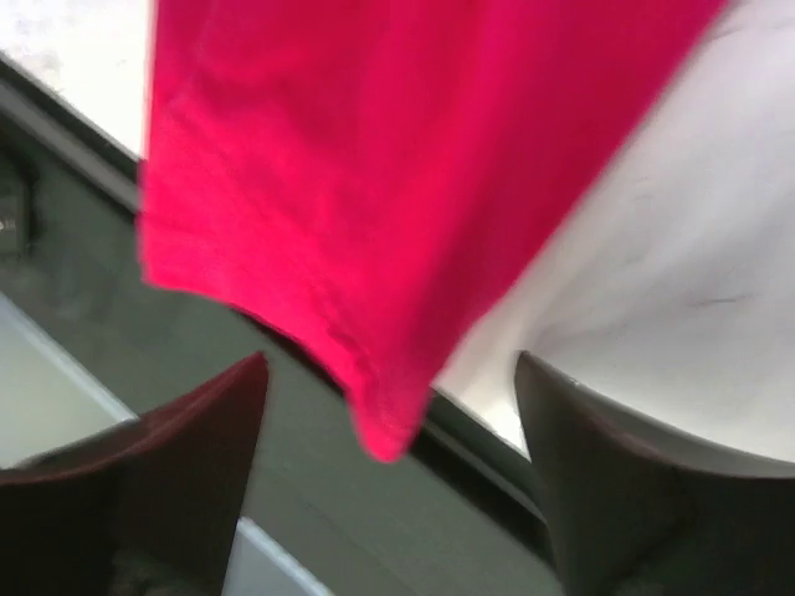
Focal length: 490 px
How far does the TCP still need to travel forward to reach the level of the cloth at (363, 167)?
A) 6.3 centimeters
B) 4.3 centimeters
B)
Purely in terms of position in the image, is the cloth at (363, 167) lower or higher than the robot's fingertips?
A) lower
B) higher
B)
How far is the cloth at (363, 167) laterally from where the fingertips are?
0.7 centimeters to the left
